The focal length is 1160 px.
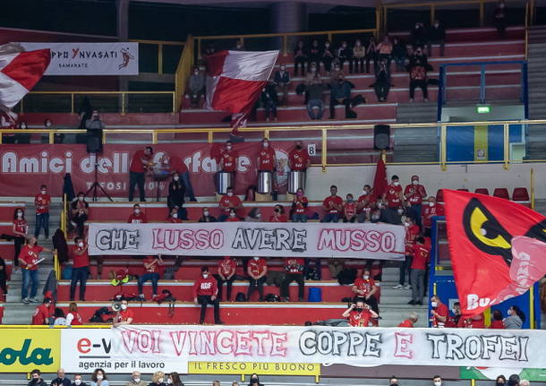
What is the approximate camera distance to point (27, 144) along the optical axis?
3291cm

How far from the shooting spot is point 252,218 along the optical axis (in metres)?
30.5

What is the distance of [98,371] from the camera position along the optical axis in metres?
24.0

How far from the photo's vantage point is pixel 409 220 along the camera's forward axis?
28812mm

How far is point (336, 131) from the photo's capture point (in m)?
34.2

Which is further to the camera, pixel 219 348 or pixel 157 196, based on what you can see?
pixel 157 196

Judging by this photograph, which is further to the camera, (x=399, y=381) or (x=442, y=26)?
(x=442, y=26)

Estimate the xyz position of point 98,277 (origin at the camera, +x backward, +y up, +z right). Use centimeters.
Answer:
(-3009, -219, -454)

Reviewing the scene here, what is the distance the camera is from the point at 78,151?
32.8 m

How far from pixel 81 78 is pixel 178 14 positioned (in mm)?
4626

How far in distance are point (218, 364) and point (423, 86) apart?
1494cm

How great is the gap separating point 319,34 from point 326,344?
1825 cm

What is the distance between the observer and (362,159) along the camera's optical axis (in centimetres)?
3431

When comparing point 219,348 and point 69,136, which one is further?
point 69,136

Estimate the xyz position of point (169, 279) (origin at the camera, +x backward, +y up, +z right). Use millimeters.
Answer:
(-29875, -2239, -2666)

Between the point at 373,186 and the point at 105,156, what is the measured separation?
7.62 m

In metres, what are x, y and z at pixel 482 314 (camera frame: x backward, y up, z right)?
(-26.12, -2.74, 4.73)

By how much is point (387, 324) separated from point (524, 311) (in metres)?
3.22

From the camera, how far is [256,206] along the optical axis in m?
31.4

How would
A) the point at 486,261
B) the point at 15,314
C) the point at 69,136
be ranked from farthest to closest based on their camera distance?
the point at 69,136 → the point at 15,314 → the point at 486,261

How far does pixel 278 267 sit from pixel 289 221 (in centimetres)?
122

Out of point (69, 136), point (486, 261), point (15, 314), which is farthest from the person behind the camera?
point (69, 136)

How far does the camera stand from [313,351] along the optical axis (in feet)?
79.7
